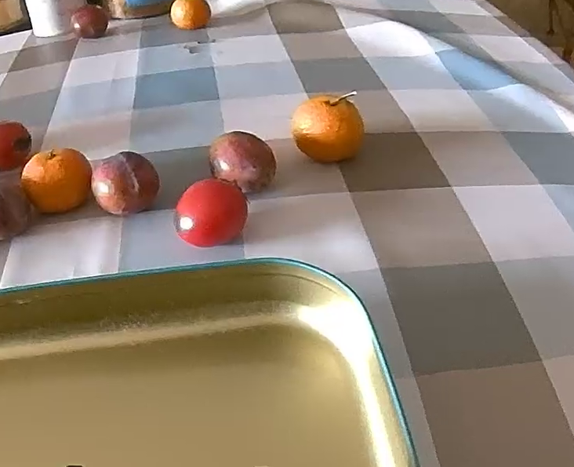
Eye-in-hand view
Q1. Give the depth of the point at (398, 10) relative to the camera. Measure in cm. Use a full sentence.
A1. The camera sees the point at (398, 10) at a depth of 58.7 cm.

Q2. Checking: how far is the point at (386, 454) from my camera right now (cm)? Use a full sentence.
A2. The camera is separated from the point at (386, 454) by 19.9 cm.

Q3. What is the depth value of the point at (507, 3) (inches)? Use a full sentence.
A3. The range from the camera to the point at (507, 3) is 69.2 in.

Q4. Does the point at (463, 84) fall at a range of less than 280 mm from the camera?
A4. No.

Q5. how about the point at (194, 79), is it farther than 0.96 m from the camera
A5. No.

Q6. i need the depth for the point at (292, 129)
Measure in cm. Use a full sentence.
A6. Along the camera's viewing axis, the point at (292, 129) is 35.4 cm out.

